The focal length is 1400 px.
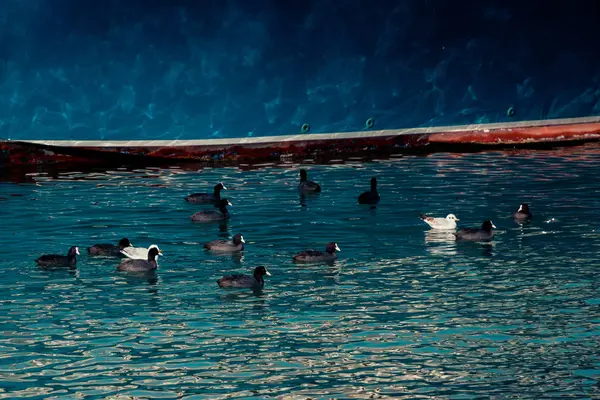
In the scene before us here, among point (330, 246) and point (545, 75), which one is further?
point (545, 75)

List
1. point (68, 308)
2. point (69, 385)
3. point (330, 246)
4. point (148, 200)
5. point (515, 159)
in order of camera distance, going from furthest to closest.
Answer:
point (515, 159), point (148, 200), point (330, 246), point (68, 308), point (69, 385)

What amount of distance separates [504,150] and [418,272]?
2407 cm

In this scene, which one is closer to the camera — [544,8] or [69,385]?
[69,385]

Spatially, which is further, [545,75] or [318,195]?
[545,75]

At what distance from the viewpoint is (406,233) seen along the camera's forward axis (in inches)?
1351

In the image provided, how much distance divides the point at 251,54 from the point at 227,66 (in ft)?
3.13

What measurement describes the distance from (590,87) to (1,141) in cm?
2217

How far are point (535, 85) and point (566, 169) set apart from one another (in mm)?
7601

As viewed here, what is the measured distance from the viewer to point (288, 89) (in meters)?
49.9

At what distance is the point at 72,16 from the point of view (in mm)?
48344

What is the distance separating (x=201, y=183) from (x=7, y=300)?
18712 mm

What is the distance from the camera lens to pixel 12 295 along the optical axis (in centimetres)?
2688

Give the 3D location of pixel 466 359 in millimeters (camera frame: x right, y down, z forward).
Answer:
(2540, 2433, 21422)

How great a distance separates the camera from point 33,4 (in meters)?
48.3

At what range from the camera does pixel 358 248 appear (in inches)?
1265

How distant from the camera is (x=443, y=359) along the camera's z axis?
21.4 m

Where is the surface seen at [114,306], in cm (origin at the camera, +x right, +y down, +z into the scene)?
(-339, 195, 2569)

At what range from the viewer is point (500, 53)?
52.0 meters

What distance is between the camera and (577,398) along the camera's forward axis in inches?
763

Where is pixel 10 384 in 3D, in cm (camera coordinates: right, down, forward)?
(-422, 269, 2047)

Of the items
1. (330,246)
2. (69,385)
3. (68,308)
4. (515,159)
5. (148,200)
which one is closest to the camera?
(69,385)

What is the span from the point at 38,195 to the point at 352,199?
9367 mm
